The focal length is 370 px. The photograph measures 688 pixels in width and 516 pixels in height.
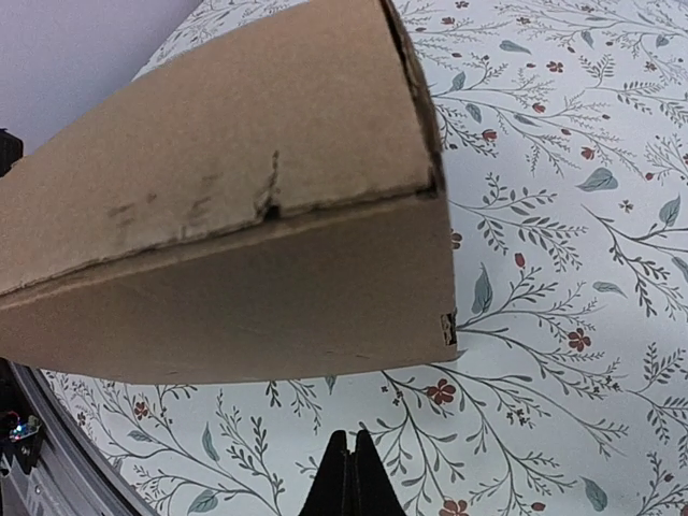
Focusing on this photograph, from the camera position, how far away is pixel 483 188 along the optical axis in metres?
0.238

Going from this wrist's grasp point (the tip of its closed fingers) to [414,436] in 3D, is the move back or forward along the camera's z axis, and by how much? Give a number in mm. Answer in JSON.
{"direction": "forward", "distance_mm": 98}

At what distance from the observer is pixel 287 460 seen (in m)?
0.205

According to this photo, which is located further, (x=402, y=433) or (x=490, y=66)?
(x=490, y=66)

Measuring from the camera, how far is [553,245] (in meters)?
0.208

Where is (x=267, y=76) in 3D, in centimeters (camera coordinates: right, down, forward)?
(-1.4, -3.2, 6.0)

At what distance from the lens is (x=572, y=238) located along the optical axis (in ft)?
0.675

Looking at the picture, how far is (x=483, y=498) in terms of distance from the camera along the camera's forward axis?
16.5 centimetres

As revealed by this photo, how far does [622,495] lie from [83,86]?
0.797 m

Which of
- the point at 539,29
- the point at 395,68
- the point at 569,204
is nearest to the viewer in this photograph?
the point at 395,68

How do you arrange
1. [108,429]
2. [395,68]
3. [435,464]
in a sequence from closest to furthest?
[395,68]
[435,464]
[108,429]

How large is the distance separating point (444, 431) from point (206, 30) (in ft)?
1.992

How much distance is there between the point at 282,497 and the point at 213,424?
198mm

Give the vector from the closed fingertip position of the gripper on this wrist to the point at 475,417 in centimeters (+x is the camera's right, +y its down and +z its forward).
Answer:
(7.2, 3.9, 9.2)

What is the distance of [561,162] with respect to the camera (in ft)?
0.744

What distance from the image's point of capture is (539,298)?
0.199 m

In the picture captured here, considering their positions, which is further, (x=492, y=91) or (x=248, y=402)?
(x=492, y=91)

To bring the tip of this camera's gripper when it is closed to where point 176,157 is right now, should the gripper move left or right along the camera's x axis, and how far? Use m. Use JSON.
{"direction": "left", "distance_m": 0.030}

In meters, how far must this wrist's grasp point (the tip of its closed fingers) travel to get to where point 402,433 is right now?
0.117

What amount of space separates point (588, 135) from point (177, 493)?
410mm

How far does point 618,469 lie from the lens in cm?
14.4

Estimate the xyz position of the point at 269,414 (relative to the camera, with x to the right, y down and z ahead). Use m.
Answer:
(-0.050, 0.103, 0.221)

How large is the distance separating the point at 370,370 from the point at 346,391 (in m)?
0.024

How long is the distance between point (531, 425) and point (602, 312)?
80 mm

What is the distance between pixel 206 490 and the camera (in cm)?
20.9

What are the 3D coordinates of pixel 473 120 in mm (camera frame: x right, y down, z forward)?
(100, -106, 262)

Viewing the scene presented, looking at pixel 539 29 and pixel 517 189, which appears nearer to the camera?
pixel 517 189
